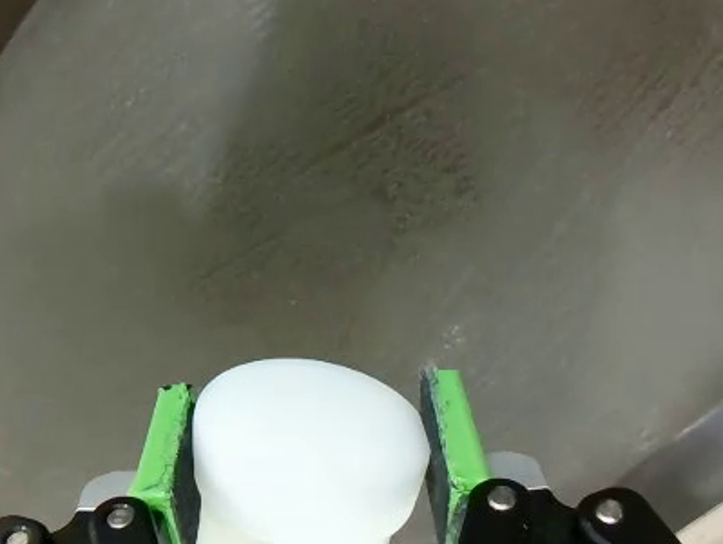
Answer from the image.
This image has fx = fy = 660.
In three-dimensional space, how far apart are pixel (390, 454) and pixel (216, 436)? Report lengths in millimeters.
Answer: The straight-line distance between pixel (390, 454) and pixel (216, 436) is 36 millimeters.
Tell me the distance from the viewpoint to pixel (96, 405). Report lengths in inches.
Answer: The range from the camera to pixel (96, 405) is 8.7 inches.
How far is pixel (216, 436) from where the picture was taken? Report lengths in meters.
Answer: From where the picture was taken, pixel (216, 436) is about 0.131 meters away.
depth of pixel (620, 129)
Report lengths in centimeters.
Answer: The distance between the lens and pixel (620, 129) is 17.1 centimeters.
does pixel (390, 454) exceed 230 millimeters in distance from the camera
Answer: no
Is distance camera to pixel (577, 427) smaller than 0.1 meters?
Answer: no
